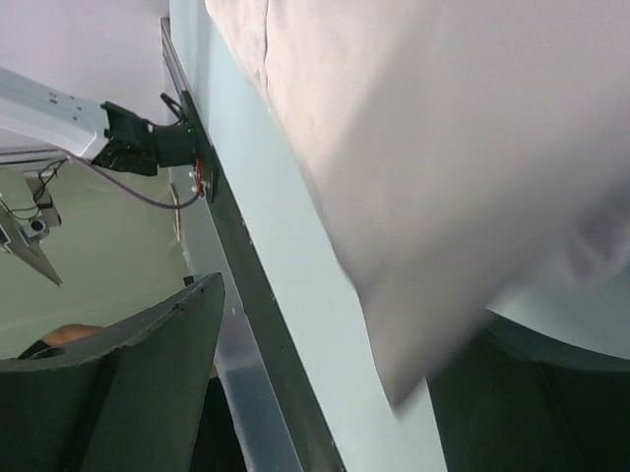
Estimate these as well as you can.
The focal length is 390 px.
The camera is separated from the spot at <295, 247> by 358 millimetres.
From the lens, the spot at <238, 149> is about 457 millimetres away.
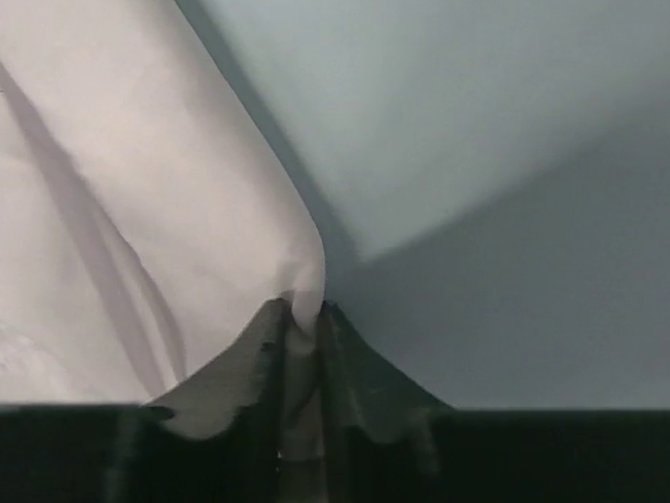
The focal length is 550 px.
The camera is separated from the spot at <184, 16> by 134 millimetres.
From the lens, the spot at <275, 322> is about 125 millimetres away.
